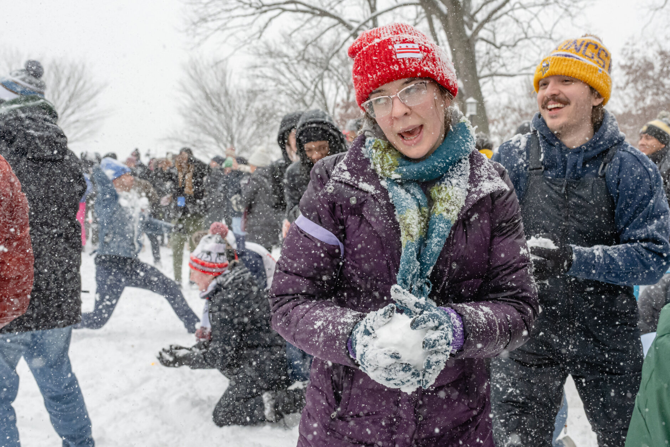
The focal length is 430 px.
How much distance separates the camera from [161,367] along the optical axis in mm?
4047

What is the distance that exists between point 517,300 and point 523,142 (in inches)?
45.5

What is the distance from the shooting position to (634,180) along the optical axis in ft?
6.04

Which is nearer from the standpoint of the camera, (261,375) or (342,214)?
(342,214)

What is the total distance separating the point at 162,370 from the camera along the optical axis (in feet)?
13.0

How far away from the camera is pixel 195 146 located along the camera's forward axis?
34.2 m

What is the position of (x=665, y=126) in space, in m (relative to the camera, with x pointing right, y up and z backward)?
(3.92, 1.15, -5.12)

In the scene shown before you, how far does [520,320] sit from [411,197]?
466mm

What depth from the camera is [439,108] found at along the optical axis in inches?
55.2

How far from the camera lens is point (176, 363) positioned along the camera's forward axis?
349 cm

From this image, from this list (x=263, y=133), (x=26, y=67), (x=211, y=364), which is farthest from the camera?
(x=263, y=133)

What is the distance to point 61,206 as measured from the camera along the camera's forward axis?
2.54 meters

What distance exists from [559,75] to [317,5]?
12.8 meters

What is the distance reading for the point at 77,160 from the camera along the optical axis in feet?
8.93

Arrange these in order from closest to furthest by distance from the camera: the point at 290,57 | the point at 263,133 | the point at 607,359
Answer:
the point at 607,359
the point at 290,57
the point at 263,133

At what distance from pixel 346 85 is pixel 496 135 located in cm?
1277

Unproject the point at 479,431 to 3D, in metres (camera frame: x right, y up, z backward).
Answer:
(0.46, -0.66, -1.38)

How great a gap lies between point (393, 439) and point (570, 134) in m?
1.59

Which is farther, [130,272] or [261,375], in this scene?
[130,272]

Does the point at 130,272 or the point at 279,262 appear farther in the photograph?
the point at 130,272

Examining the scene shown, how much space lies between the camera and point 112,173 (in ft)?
17.1

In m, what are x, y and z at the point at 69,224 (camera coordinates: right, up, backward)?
(-1.59, 0.00, -2.59)

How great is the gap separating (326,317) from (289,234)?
30 cm
